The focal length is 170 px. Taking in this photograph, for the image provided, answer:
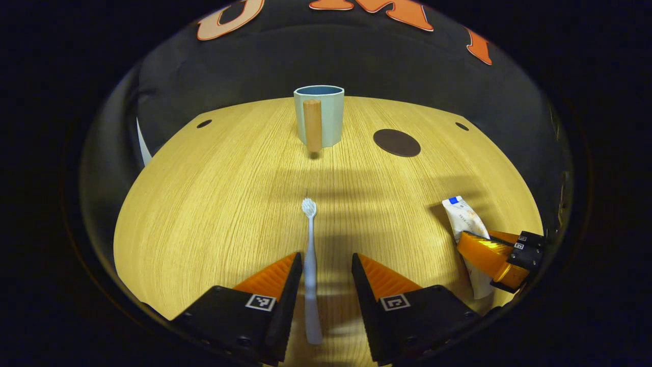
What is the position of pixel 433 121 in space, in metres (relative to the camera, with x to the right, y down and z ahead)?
(0.321, -0.221, 0.371)

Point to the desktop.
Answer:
(214, 204)

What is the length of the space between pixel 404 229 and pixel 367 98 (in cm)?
46.7

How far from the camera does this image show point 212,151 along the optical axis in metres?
0.285

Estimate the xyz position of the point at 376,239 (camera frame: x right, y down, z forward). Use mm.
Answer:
(58, 68, 172)

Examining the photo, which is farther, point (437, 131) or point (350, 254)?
point (437, 131)

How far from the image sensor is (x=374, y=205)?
0.662 ft

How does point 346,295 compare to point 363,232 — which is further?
point 363,232

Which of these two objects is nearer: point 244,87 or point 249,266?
point 249,266

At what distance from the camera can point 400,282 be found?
3.37 inches

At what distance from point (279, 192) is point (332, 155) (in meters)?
0.111

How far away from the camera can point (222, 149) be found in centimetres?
28.6

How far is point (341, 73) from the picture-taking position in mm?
371

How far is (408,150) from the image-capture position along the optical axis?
27.3cm

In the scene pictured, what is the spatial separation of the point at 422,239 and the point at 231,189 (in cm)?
27.9

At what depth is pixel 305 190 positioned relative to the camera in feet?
0.714

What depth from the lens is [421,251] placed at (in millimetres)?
157

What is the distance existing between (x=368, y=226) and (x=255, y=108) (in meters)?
0.474
